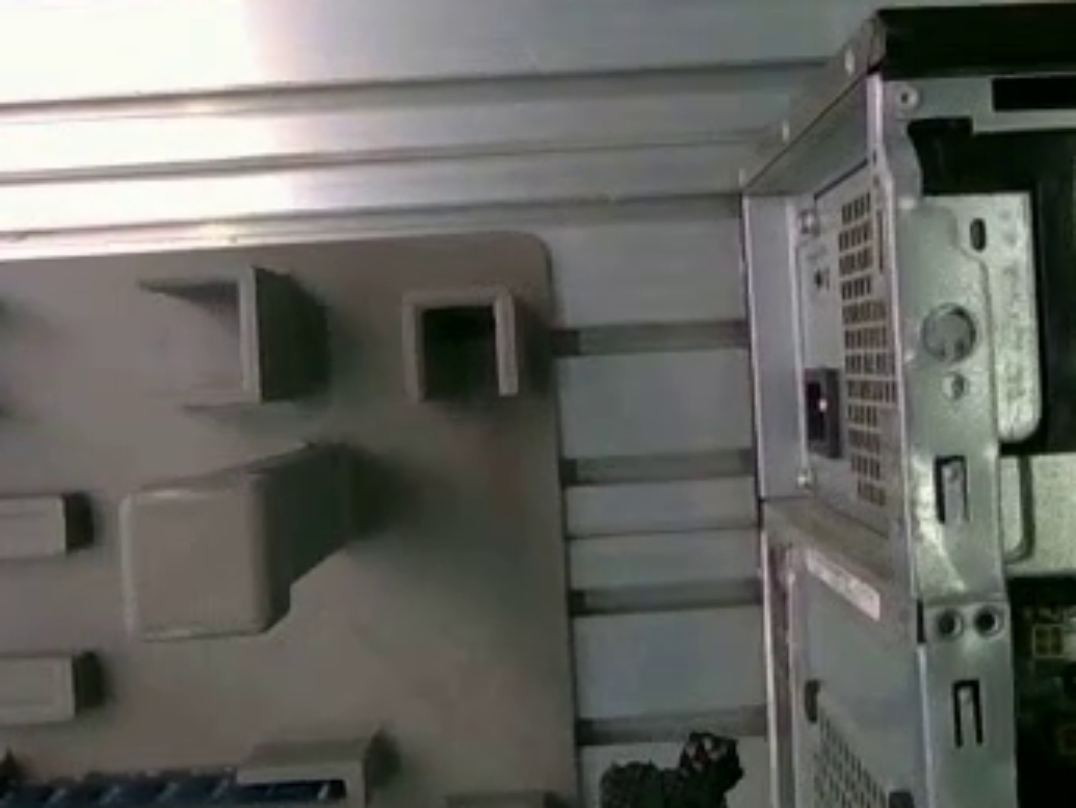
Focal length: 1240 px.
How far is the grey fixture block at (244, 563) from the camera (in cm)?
23.3
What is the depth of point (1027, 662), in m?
0.363
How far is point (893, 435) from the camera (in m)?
0.217
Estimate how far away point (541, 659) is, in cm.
37.1
